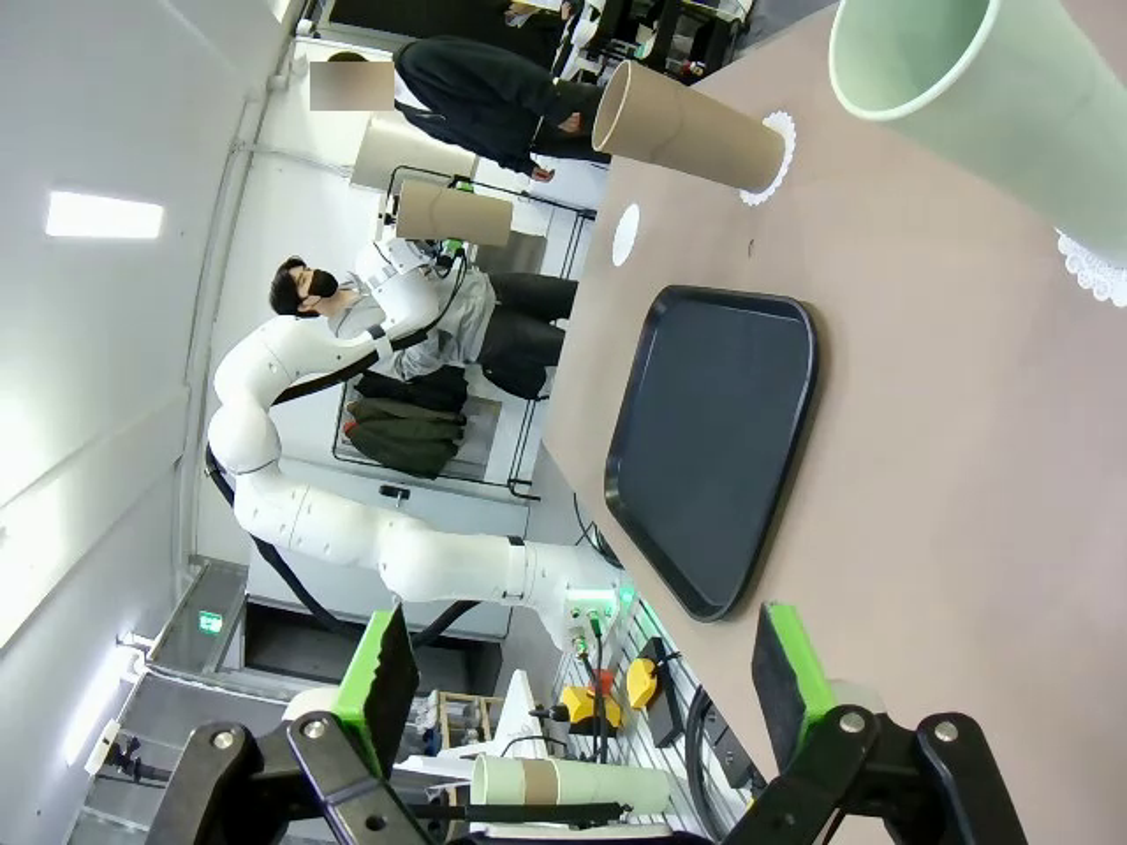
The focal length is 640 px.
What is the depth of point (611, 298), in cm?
91.6
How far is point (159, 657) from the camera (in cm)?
341.7
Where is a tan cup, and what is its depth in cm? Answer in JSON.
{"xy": [655, 122], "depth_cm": 47.4}
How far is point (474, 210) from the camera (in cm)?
85.7
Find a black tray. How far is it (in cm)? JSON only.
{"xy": [726, 361], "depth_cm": 55.8}
